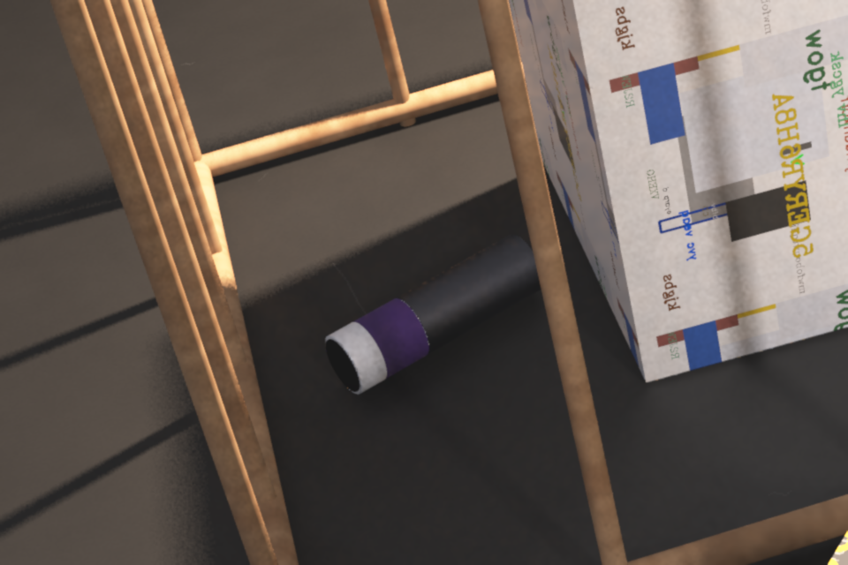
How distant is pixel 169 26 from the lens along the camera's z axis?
596mm

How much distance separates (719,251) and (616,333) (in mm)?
40

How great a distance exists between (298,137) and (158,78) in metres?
0.076

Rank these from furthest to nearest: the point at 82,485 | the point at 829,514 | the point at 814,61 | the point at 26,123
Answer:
the point at 26,123 > the point at 82,485 > the point at 814,61 > the point at 829,514

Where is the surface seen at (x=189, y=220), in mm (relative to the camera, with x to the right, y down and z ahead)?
(-49, -13, 390)

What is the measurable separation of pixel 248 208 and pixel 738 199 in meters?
0.160

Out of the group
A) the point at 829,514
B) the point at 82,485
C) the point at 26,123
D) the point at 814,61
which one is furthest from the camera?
the point at 26,123

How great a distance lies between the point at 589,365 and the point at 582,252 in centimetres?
4.5

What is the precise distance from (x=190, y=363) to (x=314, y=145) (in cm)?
21.8

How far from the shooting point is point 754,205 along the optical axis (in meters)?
0.367

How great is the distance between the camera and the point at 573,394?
30.6 centimetres

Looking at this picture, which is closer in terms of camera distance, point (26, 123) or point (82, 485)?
point (82, 485)

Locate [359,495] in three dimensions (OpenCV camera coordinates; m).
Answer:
(-0.013, 0.043, 0.375)

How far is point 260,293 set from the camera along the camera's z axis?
448 millimetres

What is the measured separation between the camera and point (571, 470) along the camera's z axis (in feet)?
1.204

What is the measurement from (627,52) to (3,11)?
0.349m

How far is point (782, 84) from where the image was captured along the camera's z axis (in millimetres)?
354

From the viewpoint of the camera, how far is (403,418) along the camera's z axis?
39.4cm

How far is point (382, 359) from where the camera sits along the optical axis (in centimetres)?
39.8

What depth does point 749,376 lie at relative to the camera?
0.380 metres

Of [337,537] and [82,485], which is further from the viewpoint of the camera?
[82,485]

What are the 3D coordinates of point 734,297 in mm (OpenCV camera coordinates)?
(63, 3, 377)
